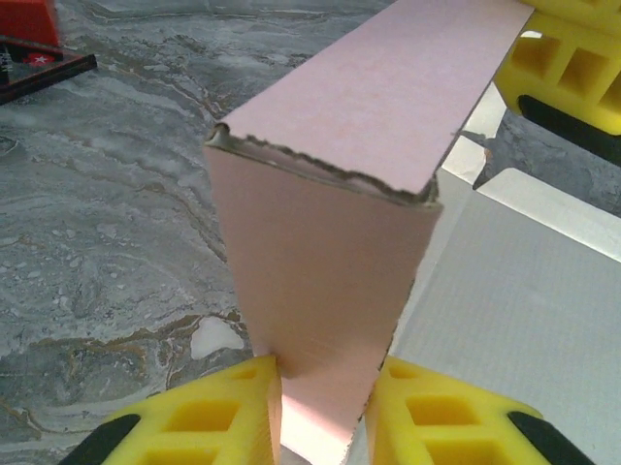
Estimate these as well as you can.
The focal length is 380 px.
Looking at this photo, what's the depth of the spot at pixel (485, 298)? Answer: 20.2cm
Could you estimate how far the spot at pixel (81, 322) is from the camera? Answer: 15.4cm
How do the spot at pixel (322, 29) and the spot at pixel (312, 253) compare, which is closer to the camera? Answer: the spot at pixel (312, 253)
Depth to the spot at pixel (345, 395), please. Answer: 8.3cm
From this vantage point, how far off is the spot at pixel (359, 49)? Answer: 6.4cm
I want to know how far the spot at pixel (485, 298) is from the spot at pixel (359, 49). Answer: 17.5cm
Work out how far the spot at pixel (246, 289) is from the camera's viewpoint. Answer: 6.8cm
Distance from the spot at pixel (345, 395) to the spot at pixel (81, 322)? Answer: 12.5cm
